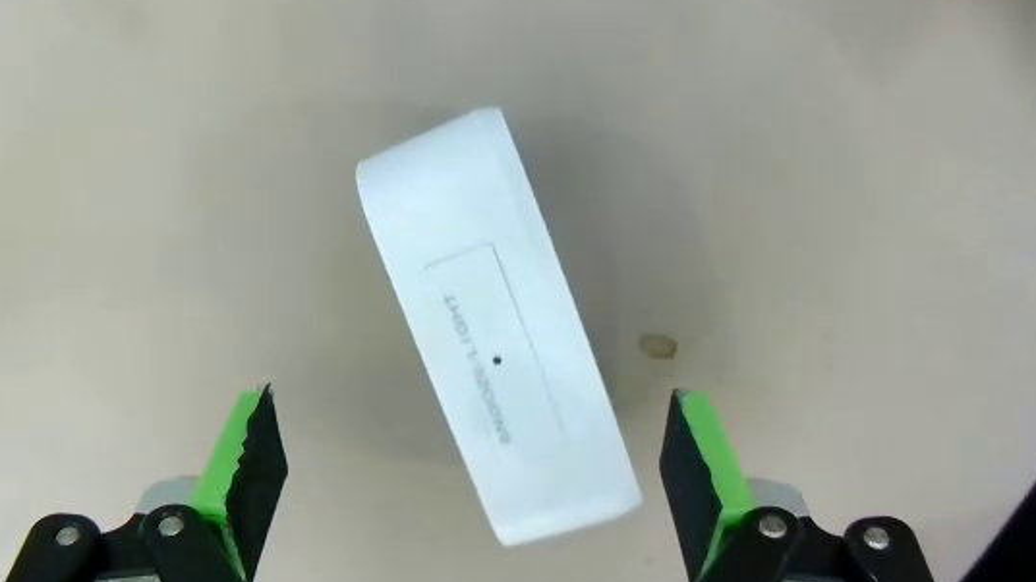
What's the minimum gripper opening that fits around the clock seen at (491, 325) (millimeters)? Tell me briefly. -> Probably around 47 mm.
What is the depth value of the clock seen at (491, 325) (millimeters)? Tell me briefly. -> 195 mm, roughly.
